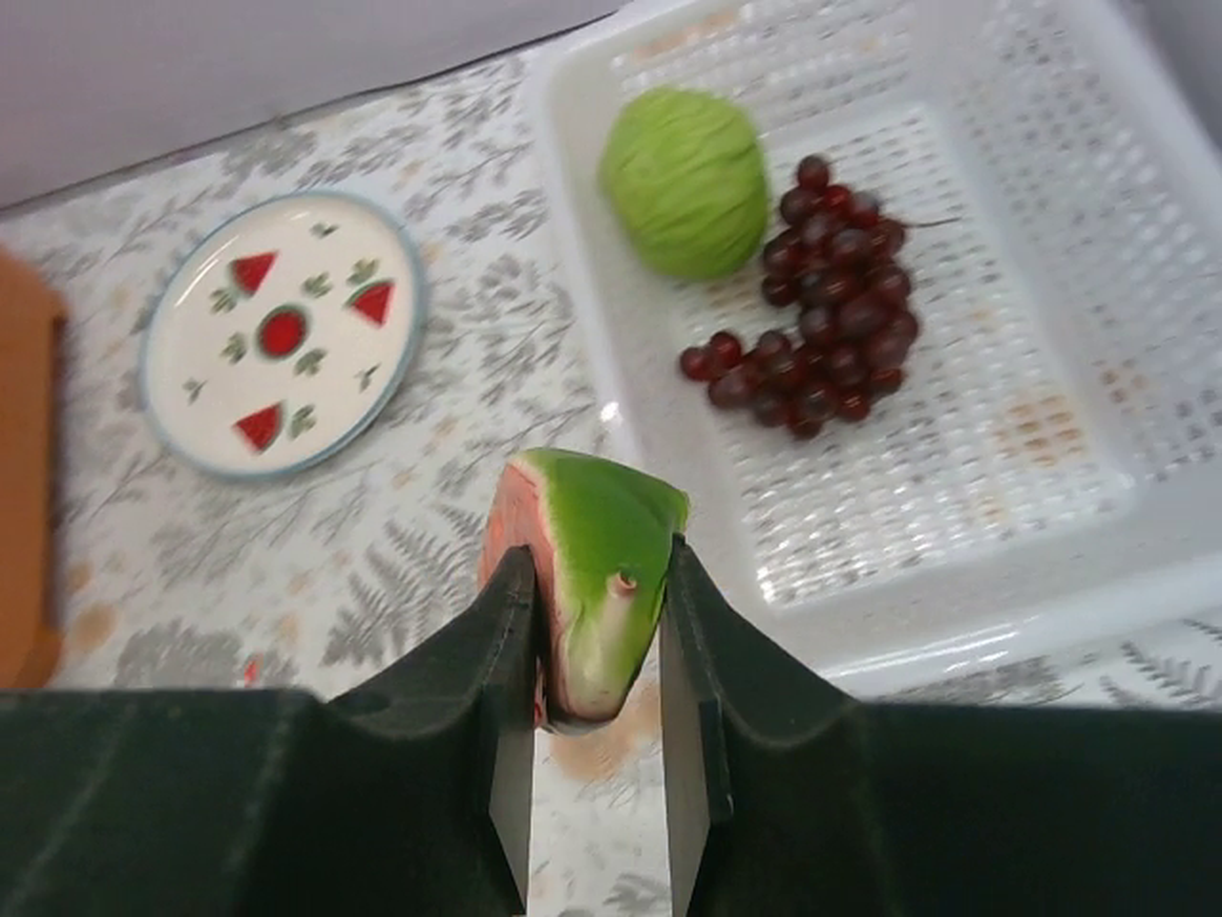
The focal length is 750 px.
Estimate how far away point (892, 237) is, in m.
0.38
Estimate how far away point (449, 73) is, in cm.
55.0
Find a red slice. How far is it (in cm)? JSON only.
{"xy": [249, 272], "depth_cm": 52.1}
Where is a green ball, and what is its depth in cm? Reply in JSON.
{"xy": [680, 170], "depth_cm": 35.6}
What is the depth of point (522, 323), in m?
0.47
